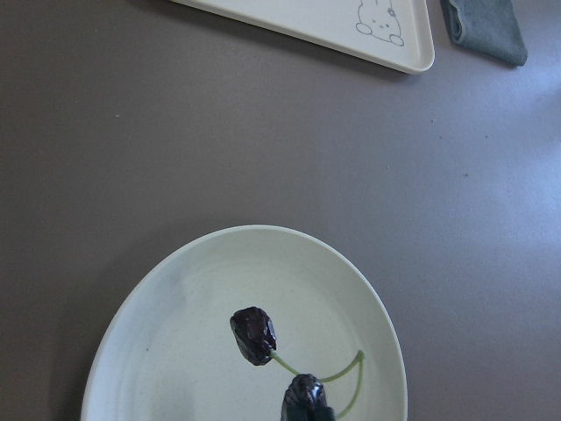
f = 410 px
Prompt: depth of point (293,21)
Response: 35.5 centimetres.

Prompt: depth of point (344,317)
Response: 28.5 centimetres.

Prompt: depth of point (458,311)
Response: 35.1 centimetres.

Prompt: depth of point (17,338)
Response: 21.0 centimetres.

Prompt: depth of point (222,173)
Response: 28.7 centimetres.

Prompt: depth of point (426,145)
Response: 39.1 centimetres.

